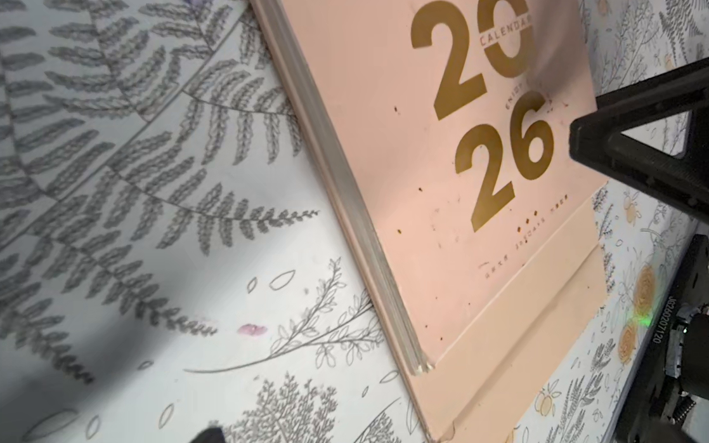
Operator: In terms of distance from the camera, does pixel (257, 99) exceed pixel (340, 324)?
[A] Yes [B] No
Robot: B
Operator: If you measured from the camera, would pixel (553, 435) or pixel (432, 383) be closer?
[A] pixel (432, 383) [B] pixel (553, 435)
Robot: A
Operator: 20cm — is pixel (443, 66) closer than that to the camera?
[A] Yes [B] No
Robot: A
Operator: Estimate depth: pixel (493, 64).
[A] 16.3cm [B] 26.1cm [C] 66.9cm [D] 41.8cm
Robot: A
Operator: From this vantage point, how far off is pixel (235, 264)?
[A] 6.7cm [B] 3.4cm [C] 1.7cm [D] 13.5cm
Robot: D
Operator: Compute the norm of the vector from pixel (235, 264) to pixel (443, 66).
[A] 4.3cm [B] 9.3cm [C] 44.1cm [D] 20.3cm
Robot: B
